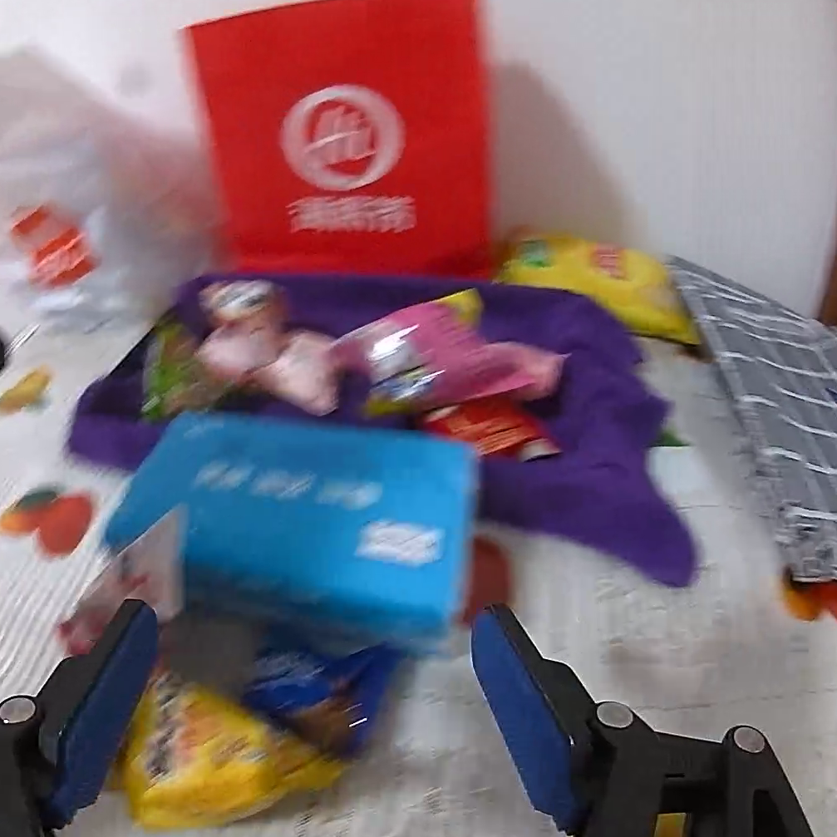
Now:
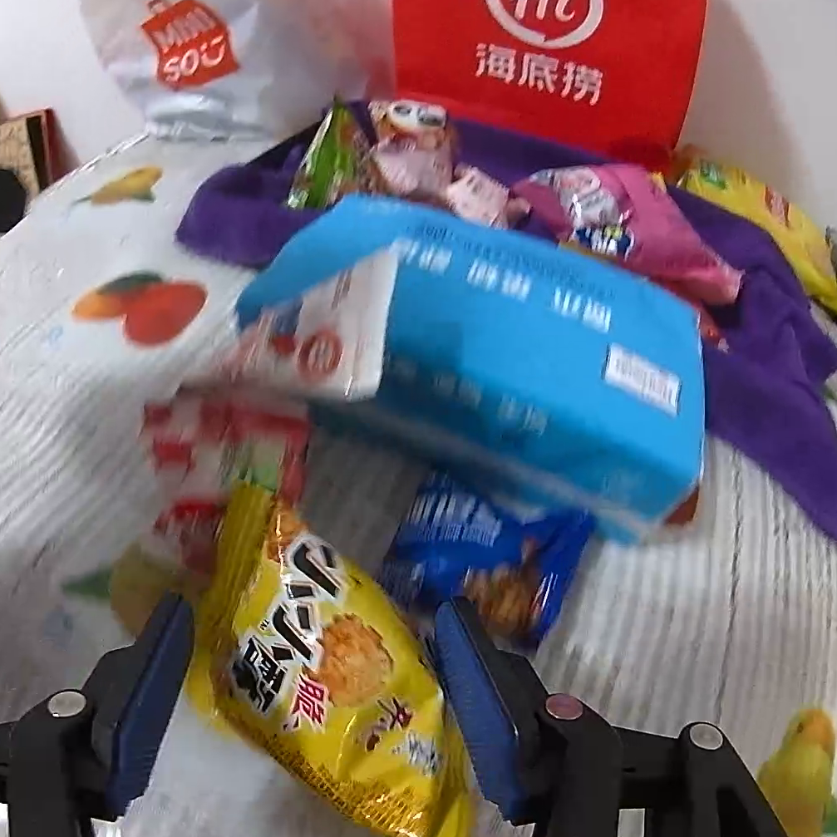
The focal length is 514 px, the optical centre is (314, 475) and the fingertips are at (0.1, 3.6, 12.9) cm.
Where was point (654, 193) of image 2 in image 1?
[451, 326]
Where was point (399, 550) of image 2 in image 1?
[248, 695]
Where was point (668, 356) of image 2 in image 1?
[432, 511]
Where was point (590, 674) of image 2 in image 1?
[420, 762]
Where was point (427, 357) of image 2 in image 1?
[231, 566]
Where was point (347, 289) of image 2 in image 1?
[156, 542]
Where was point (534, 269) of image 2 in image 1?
[315, 464]
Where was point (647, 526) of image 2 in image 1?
[444, 642]
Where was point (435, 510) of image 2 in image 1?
[271, 662]
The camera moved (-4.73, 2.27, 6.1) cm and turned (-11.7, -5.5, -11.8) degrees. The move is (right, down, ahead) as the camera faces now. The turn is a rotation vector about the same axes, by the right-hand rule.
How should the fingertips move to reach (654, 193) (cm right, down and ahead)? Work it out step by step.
Same point in image 1: (451, 326)
Lens distortion: too large to triangulate
Depth by eye ≈ 18.4 cm
Right of the camera ≈ 16.9 cm
Down from the camera ≈ -14.0 cm
From the fingertips = (right, down, depth) - fingertips = (16.9, -14.0, 18.4) - (0.1, 3.6, 12.9) = (16.8, -17.6, 5.5) cm
Between the fingers? no
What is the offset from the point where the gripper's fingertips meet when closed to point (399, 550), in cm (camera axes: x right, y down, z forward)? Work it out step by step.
Same point in image 1: (248, 695)
Lens distortion: too large to triangulate
Depth by eye ≈ 15.4 cm
Right of the camera = (x - centre x) * depth / focal length = (399 - 314) * 15.4 / 514 = 2.5 cm
Down from the camera = (y - centre y) * depth / focal length = (550 - 475) * 15.4 / 514 = 2.2 cm
From the fingertips = (right, down, depth) - fingertips = (2.5, 2.2, 15.4) - (0.1, 3.6, 12.9) = (2.4, -1.4, 2.5) cm
Between the fingers? no
